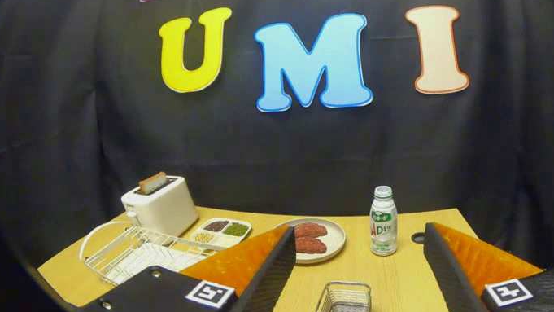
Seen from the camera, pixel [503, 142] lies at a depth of five hundred ninety-one millimetres.
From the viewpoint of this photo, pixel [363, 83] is six hundred eighty-two millimetres away.
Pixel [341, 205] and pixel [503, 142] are five hundred sixty-two millimetres apart.
